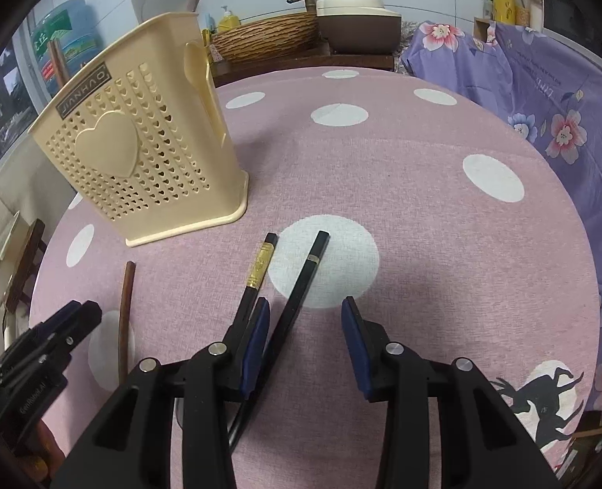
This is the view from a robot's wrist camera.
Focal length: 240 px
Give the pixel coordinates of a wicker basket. (266, 38)
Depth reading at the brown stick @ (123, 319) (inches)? 5.6
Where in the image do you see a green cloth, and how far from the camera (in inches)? Not visible
